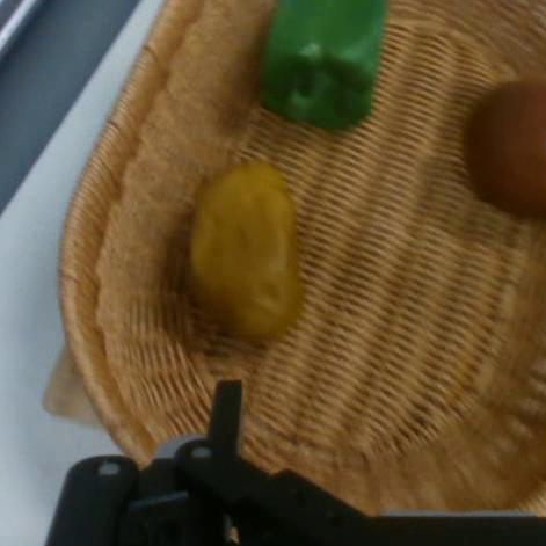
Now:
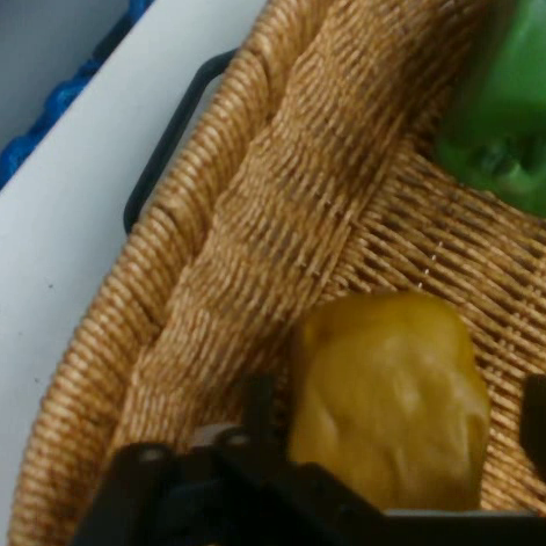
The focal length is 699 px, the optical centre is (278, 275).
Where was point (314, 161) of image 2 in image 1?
[201, 118]
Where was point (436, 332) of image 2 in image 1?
[262, 172]
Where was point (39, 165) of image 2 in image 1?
[48, 154]
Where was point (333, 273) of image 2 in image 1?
[221, 176]
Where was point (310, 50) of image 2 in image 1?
[181, 50]
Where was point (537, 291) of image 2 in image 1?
[337, 169]
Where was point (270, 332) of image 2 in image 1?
[188, 209]
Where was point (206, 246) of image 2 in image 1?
[140, 152]
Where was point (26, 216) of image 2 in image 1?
[43, 183]
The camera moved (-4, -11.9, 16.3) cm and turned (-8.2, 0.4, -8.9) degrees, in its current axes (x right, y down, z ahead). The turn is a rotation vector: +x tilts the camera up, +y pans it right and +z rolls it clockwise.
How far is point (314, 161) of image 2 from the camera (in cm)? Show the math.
In image 1: (201, 118)
Lens distortion: small
Corrected for the turn = (201, 118) rotated by (8.2, -0.4, 8.9) degrees = (227, -2)
Shift in y = -2 - 161 = -163 px
Pixels from centre = -2 - 275 = -277 px
Depth = (focal length * move down - pixels from centre * move ahead) / shift = (699 * (-11.9) - (-277) * 16.3) / (-163) = (-8318.1 - (-4515.1)) / (-163) = -3803 / (-163) = 23.3 cm
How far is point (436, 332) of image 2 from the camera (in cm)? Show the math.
In image 1: (262, 172)
Lens distortion: small
Corrected for the turn = (262, 172) rotated by (8.2, -0.4, 8.9) degrees = (281, 66)
Shift in y = 66 - 332 = -266 px
Pixels from centre = 66 - 275 = -209 px
Depth = (focal length * move down - pixels from centre * move ahead) / shift = (699 * (-11.9) - (-209) * 16.3) / (-266) = (-8318.1 - (-3406.7)) / (-266) = -4911.4 / (-266) = 18.5 cm
